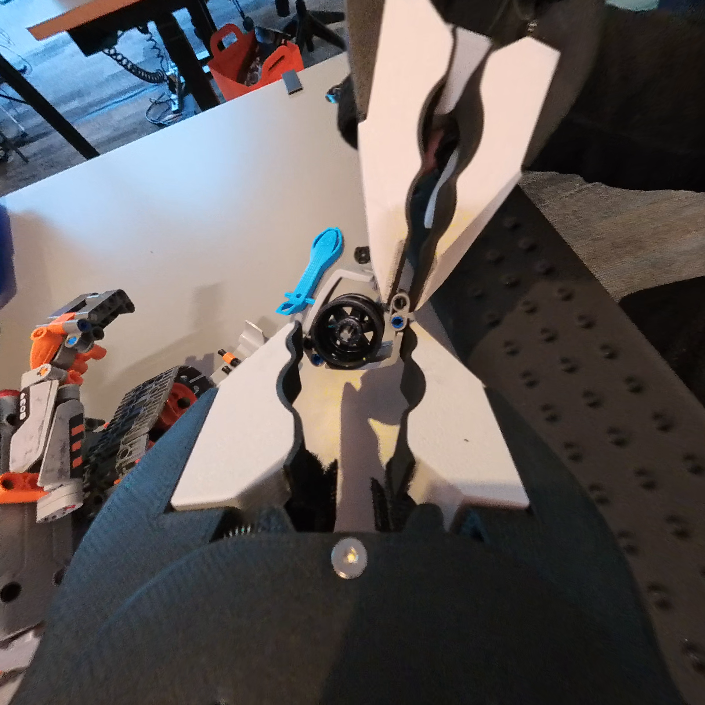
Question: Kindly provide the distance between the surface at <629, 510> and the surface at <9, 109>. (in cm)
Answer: 394.7 cm

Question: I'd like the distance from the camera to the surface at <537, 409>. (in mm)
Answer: 169 mm

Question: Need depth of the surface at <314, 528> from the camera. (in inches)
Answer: 7.2 in

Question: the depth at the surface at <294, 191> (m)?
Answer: 0.297 m

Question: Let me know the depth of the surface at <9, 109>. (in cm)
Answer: 224.4 cm

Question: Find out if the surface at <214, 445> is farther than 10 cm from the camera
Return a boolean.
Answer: false

